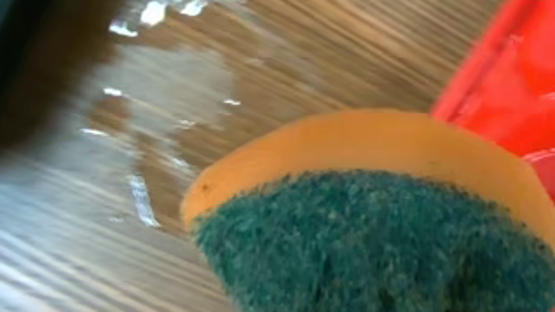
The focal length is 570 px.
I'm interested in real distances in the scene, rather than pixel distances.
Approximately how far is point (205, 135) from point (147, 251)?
0.161ft

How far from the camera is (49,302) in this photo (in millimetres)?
226

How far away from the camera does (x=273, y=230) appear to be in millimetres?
73

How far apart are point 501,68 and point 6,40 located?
0.164 metres

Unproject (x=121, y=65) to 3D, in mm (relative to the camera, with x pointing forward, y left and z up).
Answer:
(211, 54, 32)

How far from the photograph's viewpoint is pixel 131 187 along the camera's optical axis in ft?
0.714

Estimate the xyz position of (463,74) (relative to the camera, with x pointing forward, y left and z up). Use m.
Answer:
(0.202, -0.069, 0.030)

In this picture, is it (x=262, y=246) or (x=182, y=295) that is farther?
(x=182, y=295)

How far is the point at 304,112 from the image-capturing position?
0.209m

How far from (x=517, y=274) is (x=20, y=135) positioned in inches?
7.54

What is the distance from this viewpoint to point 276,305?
7.4 centimetres

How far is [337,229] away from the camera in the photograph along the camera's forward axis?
0.069 meters

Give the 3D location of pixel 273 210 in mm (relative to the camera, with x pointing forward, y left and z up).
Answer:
(73, 0, -7)

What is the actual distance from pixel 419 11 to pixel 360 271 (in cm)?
15.4

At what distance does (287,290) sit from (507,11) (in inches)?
6.53

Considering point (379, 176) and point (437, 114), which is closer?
point (379, 176)

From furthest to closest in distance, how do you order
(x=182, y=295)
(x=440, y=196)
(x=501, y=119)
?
(x=182, y=295) → (x=501, y=119) → (x=440, y=196)

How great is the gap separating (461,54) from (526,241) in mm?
145

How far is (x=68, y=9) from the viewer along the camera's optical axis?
20.9 centimetres

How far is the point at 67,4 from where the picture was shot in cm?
20.9

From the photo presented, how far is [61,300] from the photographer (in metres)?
0.226

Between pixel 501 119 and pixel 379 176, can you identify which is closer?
pixel 379 176

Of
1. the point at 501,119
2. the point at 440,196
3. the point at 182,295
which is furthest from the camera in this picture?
the point at 182,295
